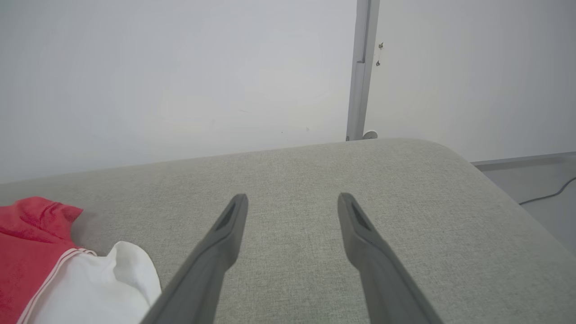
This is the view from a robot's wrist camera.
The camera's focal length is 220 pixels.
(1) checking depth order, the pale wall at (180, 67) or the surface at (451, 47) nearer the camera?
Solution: pale wall at (180, 67)
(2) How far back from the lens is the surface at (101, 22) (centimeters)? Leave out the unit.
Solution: 39.6
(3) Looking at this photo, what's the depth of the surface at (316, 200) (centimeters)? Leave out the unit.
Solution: 27.7
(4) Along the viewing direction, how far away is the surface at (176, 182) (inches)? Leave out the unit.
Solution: 13.0
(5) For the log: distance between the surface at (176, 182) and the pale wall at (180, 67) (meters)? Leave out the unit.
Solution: 0.269
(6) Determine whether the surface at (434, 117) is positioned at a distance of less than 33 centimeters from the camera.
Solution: No.
